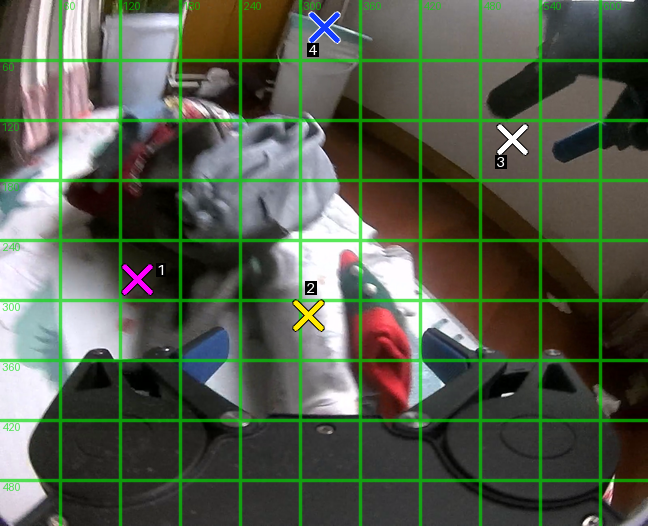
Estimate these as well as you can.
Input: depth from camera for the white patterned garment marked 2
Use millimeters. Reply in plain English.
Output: 321 millimetres.
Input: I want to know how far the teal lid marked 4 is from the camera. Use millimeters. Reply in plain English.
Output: The teal lid marked 4 sits about 864 millimetres away.
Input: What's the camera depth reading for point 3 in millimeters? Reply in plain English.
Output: 920 millimetres from the camera.
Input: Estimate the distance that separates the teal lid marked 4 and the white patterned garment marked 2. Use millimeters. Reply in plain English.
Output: Best guess: 1073 millimetres.
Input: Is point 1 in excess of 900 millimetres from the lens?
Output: No.
